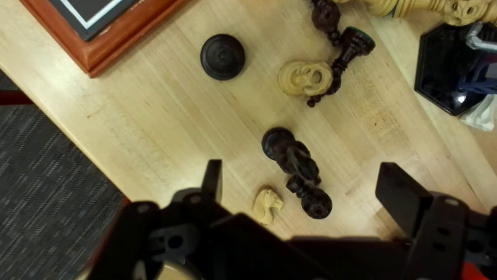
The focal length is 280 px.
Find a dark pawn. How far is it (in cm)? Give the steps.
Pixel: (325, 12)
Edge pixels: (313, 23), (337, 23)
Span in the image = 337 - 313 = 24 px
Real span: about 1.9 cm
Distance from the camera = focal length * real span / span in the image = 280 * 1.9 / 24 = 22.2 cm
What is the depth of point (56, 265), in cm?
132.1
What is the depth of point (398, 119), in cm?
26.4
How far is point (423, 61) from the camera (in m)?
0.249
